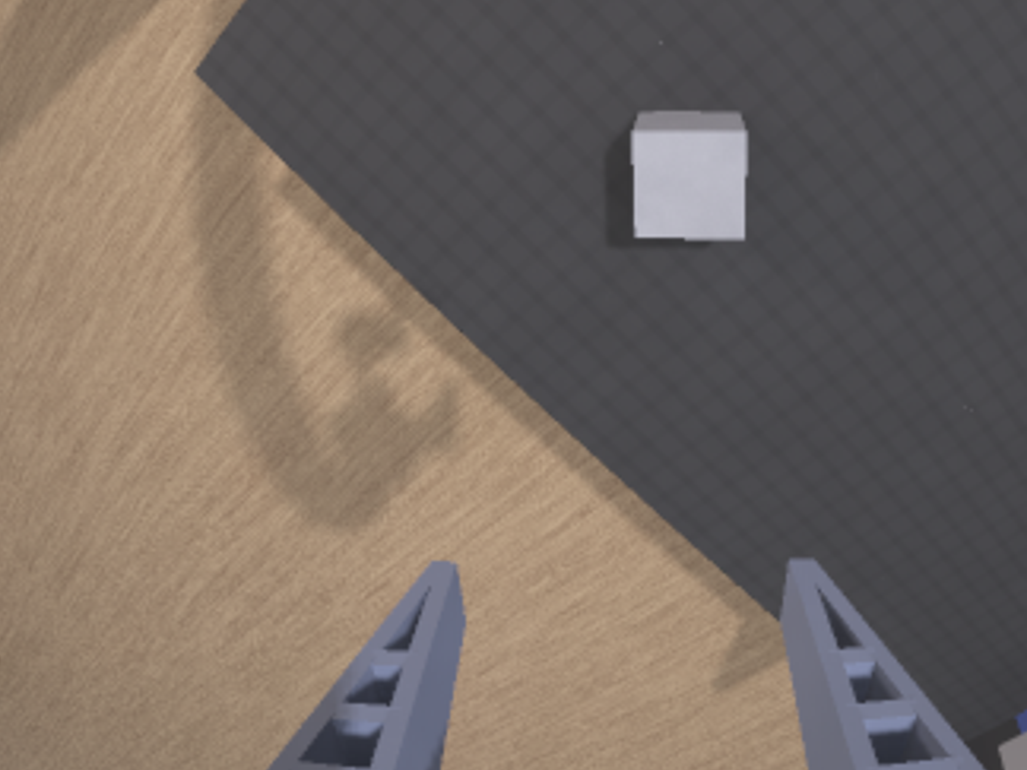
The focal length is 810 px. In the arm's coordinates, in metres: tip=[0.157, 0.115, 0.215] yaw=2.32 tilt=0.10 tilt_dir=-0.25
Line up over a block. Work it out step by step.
Block: pixel (689, 175)
Where the gripper would land: (667, 183)
Offset right in the picture: about 0.010 m
Offset up in the picture: about 0.005 m
Picture right, in the arm's axes = (cos(yaw), sin(yaw)) = (cos(2.32), sin(2.32)) = (-0.681, 0.732)
Picture up, in the arm's axes = (-sin(yaw), cos(yaw)) = (-0.732, -0.681)
Move = offset right * picture right + offset up * picture up = 0.010 * (-0.681, 0.732) + 0.005 * (-0.732, -0.681) = (-0.010, 0.004) m
Goal = tip + move = (0.157, 0.115) + (-0.010, 0.004) = (0.147, 0.119) m
Length of the move = sqrt((-0.010)^2 + 0.004^2) = 0.011 m
Lined up before the move (within 0.02 m)? 0.011 < 0.02, so yes
